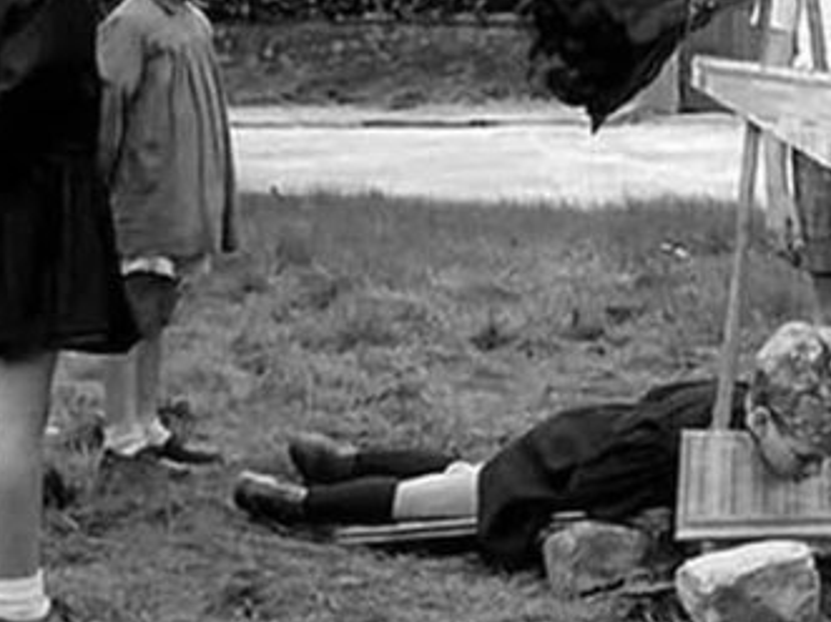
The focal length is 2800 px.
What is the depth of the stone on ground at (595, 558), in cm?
533.2
